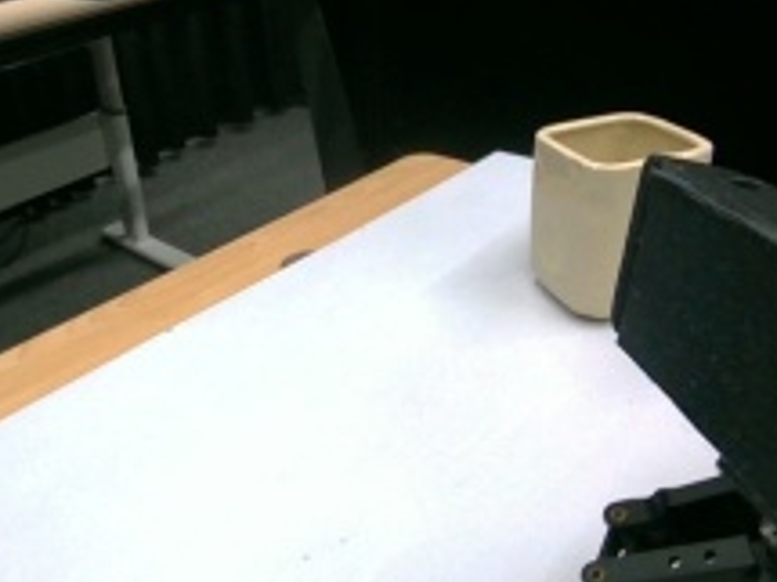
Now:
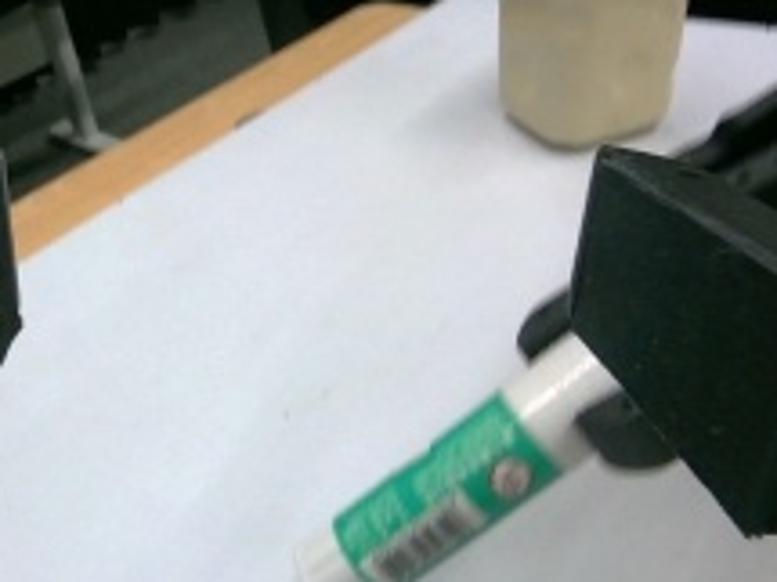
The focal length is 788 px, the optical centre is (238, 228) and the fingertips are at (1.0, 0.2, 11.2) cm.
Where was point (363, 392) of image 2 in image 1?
[381, 544]
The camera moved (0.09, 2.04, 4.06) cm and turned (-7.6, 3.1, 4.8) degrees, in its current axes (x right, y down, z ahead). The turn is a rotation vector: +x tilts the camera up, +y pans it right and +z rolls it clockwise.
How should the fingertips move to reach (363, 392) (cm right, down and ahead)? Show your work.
Match in image 1: (381, 544)
Lens distortion: small
With the camera's turn undone = (381, 544) rotated by (7.6, -3.1, -4.8) degrees = (353, 416)
Disparity in y = 416 − 392 = 24 px
Pixels from centre = 416 − 228 = 188 px
Depth = (focal length × move down − pixels from centre × move ahead) ÷ disparity = (788 × 2.04 − 188 × 4.06) ÷ 24 = (1607.52 − 763.28) ÷ 24 = 844.24 ÷ 24 = 35.2 cm
Right of the camera = (x − centre x) × depth ÷ focal length = (363 − 238) × 35.2 ÷ 788 = 5.6 cm
Down from the camera = (y − centre y) × depth ÷ focal length = (392 − 228) × 35.2 ÷ 788 = 7.3 cm
From the fingertips = (right, down, depth) − fingertips = (5.6, 7.3, 35.2) − (1.0, 0.2, 11.2) = (4.6, 7.1, 24.0) cm
Between the fingers? no
